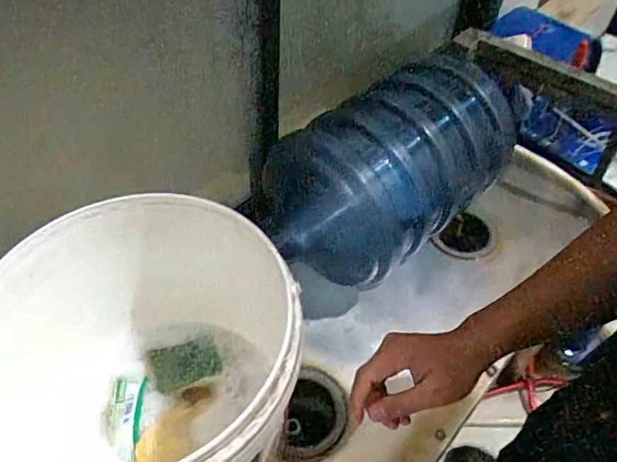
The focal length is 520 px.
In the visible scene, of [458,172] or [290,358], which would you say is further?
[458,172]

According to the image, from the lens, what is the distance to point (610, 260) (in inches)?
19.55

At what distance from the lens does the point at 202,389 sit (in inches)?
26.94

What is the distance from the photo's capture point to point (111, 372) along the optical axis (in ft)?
2.257

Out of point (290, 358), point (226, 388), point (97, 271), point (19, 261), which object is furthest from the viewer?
point (226, 388)

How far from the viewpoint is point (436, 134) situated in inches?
32.52

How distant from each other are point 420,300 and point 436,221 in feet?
0.458

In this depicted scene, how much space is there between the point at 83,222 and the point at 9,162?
0.099m

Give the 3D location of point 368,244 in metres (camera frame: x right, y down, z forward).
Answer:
(0.099, 0.022, 0.855)

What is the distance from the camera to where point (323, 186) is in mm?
795

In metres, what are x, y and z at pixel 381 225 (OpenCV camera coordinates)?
(0.121, -0.009, 0.852)

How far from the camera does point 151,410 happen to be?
65.0 centimetres

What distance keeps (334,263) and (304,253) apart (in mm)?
54

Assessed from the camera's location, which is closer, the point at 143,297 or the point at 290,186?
the point at 143,297

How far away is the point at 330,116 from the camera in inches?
30.07

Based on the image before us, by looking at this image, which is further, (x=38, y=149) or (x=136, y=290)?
(x=136, y=290)

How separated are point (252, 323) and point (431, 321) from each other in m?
0.309

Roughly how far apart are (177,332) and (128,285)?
0.107 m

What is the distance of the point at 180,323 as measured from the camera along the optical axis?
2.310 feet

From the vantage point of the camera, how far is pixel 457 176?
88.6 cm

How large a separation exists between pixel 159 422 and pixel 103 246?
9.18 inches

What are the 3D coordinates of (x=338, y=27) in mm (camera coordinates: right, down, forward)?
(42, -287, 727)

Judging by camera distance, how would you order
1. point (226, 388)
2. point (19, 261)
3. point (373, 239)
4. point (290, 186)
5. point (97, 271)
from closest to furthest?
point (19, 261) → point (97, 271) → point (226, 388) → point (290, 186) → point (373, 239)
